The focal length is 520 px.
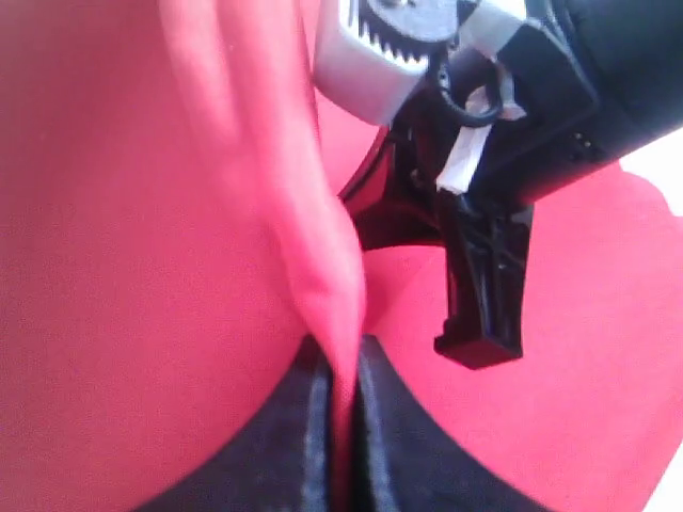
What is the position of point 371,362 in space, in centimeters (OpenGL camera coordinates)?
(0.6, -2.5, -10.0)

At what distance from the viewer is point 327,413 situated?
3.40 inches

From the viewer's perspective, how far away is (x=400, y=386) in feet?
0.30

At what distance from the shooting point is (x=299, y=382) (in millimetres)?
92

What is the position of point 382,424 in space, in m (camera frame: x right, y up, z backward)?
(0.006, -0.029, -0.080)

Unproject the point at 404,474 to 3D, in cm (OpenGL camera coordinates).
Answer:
(0.8, -3.0, -6.6)

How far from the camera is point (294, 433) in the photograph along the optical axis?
76mm

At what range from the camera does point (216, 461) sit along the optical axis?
0.07 metres

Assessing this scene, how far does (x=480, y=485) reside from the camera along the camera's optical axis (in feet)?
0.21

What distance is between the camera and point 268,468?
0.219 feet

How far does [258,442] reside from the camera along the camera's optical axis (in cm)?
7.3

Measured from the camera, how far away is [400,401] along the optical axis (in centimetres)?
8.6

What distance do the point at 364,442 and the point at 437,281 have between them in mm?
205
